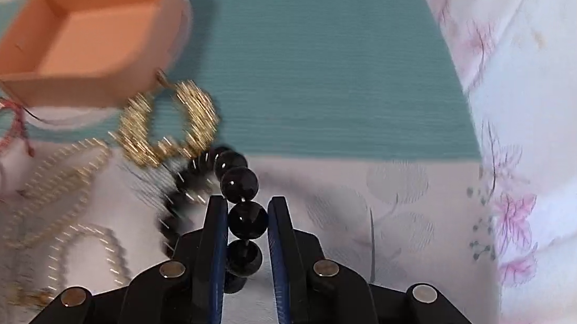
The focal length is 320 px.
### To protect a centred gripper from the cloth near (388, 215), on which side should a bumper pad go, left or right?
right

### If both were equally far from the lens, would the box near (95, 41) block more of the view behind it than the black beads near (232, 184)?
yes

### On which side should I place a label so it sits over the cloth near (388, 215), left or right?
right

